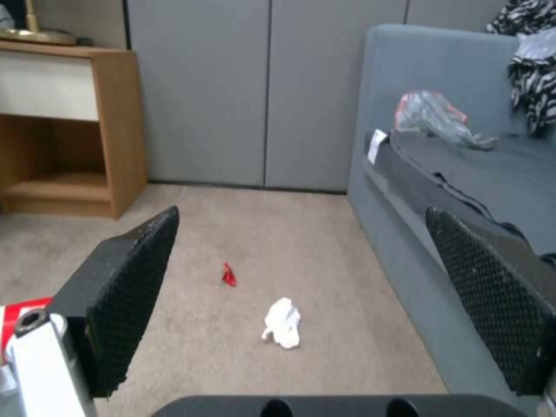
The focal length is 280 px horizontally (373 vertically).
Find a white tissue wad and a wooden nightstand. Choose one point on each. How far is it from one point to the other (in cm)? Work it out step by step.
White tissue wad: pixel (282, 319), depth ≈ 69.0 cm
Wooden nightstand: pixel (72, 149), depth ≈ 130.6 cm
Offset in the image plane ≈ 105.3 cm
Depth offset = 130.6 - 69.0 = 61.6 cm
Distance = √(offset in the image plane² + depth offset²) = √(105.3² + 61.6²) = 122.0 cm
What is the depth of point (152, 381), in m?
0.56
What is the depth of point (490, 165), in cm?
69.4
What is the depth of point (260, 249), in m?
0.98
